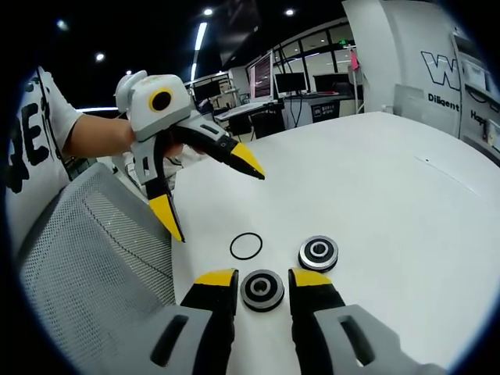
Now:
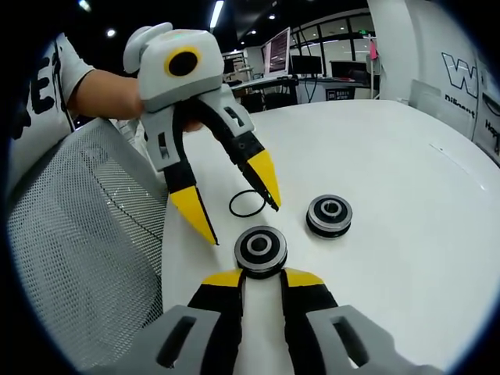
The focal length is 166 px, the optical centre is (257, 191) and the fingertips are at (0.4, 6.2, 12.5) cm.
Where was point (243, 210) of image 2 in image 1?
[243, 253]
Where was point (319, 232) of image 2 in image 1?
[310, 269]
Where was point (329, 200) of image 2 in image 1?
[317, 241]
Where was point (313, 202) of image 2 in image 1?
[303, 245]
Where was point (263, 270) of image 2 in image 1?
[266, 306]
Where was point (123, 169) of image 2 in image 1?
[127, 215]
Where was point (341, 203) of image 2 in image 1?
[328, 243]
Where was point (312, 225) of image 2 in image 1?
[303, 265]
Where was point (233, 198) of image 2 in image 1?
[233, 241]
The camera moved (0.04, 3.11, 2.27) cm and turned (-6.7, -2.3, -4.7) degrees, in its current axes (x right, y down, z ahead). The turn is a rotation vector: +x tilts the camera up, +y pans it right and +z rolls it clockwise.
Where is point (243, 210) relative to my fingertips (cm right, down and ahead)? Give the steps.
In image 1: (243, 253)
Lens distortion: too large to triangulate
Depth by eye ≈ 18.1 cm
Right of the camera = (x - centre x) · depth / focal length = (243 - 257) · 18.1 / 166 = -1.5 cm
Down from the camera = (y - centre y) · depth / focal length = (210 - 191) · 18.1 / 166 = 2.1 cm
Offset = (right, down, depth) - fingertips = (-1.5, 2.1, 18.1) - (0.4, 6.2, 12.5) = (-1.9, -4.1, 5.6) cm
Is that point where the fingertips would close? no
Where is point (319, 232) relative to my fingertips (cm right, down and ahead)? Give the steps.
In image 1: (310, 269)
Lens distortion: too large to triangulate
Depth by eye ≈ 13.1 cm
Right of the camera ≈ 5.3 cm
Down from the camera ≈ 3.5 cm
Offset = (right, down, depth) - fingertips = (5.3, 3.5, 13.1) - (0.4, 6.2, 12.5) = (4.9, -2.7, 0.6) cm
Is that point where the fingertips would close? no
